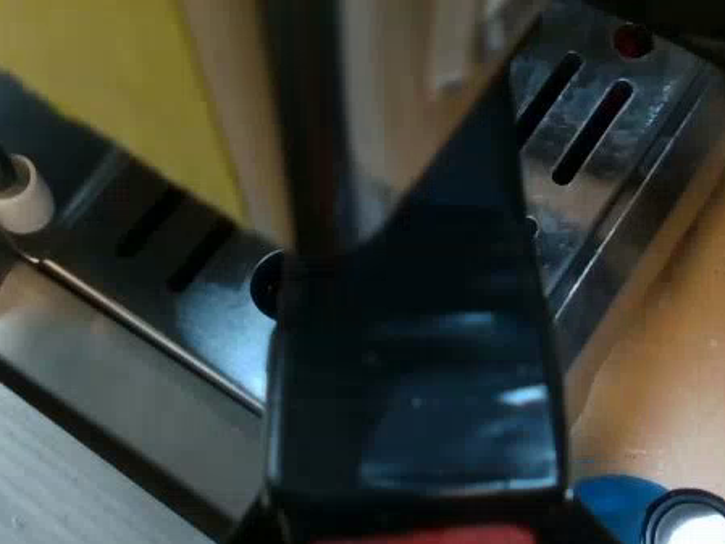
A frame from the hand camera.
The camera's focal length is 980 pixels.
- what is distance of the handle at column 412, row 380 to the camera
Options: 4.5cm | 8.2cm
- 8.2cm
- Estimate the real-world distance between the drip tray at column 604, row 121 and the surface at column 55, row 52.
Options: 15.3cm | 22.2cm | 32.3cm | 10.6cm
- 22.2cm
- Report the depth value at the surface at column 55, row 52.
Options: 5.9cm | 11.0cm | 20.8cm
- 5.9cm
- How far is the drip tray at column 604, row 121 from where the picture was taken?
Options: 12.0cm | 26.3cm | 5.5cm
- 26.3cm
- Estimate depth: the surface at column 538, row 210.
Options: 25.2cm | 55.4cm
- 25.2cm
- Which is nearer to the camera, would you say: the surface at column 25, row 207 or the surface at column 616, row 197?
Options: the surface at column 616, row 197 | the surface at column 25, row 207
- the surface at column 25, row 207
- So how far away from us is the surface at column 67, row 149 in this picture?
Options: 23.5cm | 44.2cm | 12.5cm
- 23.5cm
